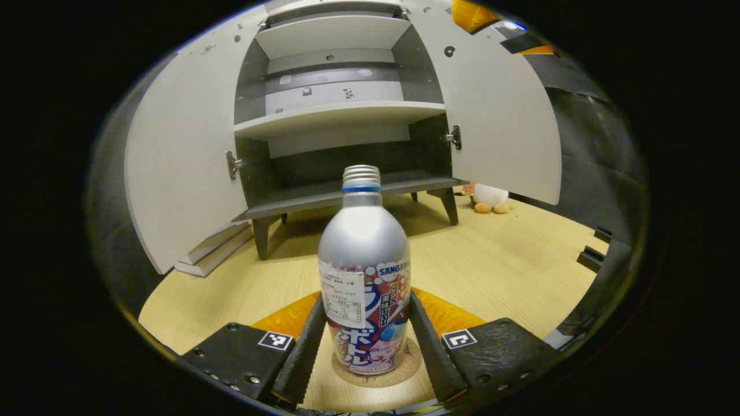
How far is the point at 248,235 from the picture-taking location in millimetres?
448

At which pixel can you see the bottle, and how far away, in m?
(364, 277), 0.087 m

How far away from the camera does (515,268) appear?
0.211 metres

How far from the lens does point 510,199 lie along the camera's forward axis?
0.490m

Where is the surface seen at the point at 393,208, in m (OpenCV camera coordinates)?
(0.072, -0.008, 0.541)

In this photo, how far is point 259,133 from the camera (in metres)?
0.324

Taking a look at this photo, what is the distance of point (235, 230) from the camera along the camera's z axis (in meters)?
0.398

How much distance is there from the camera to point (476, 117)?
236 millimetres

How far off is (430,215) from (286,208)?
1.124 feet

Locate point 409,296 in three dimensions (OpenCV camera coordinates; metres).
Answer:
(0.026, 0.064, 0.108)

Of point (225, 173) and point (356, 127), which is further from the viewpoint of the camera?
point (356, 127)

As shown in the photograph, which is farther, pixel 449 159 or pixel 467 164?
pixel 449 159

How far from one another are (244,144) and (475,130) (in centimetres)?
45.0

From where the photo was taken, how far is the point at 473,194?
44.5cm

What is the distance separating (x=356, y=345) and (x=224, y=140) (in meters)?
0.363

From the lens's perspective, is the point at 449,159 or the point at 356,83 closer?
the point at 449,159

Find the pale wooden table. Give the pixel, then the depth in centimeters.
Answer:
(503, 271), 21.6 centimeters

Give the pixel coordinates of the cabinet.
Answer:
[341, 115]

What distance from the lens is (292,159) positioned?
0.495 m

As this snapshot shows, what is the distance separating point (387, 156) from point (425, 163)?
131 millimetres

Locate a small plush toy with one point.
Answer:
(488, 197)

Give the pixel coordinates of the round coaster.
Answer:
[399, 375]
